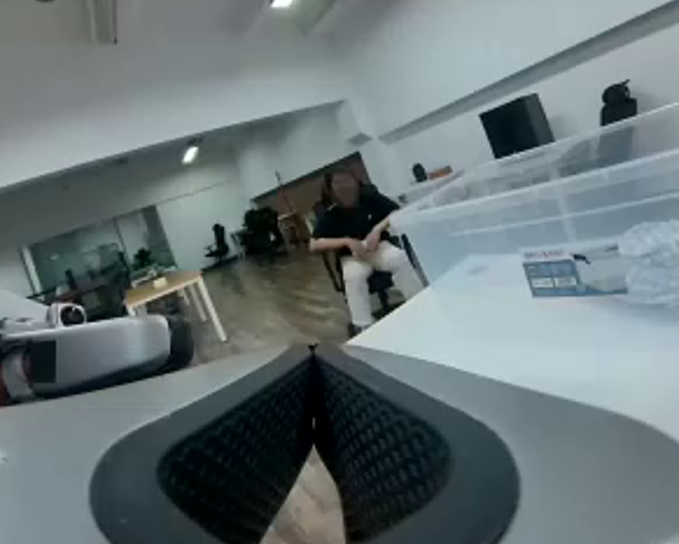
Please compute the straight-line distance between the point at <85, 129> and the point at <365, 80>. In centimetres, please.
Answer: The distance is about 343.8 centimetres.
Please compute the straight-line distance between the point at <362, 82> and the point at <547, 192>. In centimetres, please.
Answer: The distance is about 446.3 centimetres.
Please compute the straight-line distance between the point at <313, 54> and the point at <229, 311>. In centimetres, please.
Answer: The distance is about 354.9 centimetres.
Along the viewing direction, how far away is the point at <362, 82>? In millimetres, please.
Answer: Somewhere near 4213 millimetres.
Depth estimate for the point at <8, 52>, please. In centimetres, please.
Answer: 220.7 centimetres or so.
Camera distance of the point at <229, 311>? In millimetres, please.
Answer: Estimated at 4457 millimetres.
